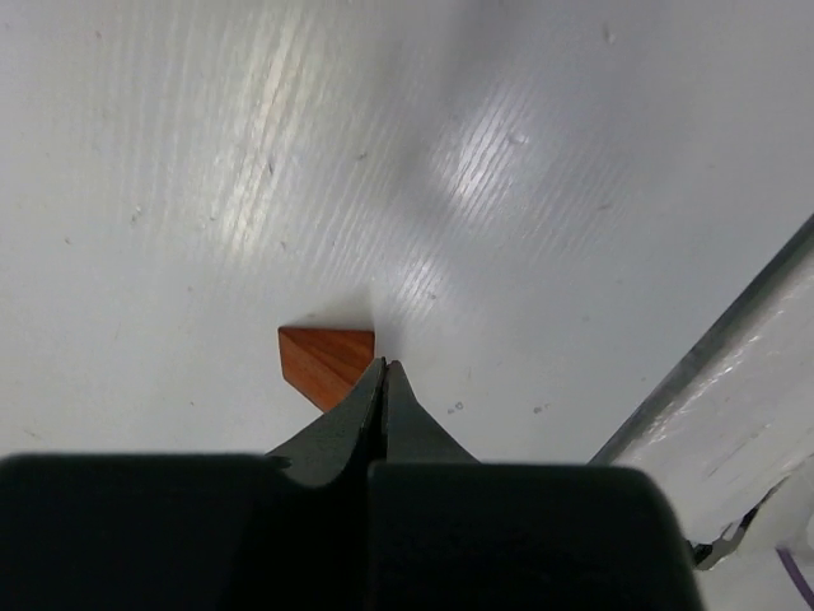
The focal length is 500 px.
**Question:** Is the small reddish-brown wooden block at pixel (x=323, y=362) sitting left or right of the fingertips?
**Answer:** Left

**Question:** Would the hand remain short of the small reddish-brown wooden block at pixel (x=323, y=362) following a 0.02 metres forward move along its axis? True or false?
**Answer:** True

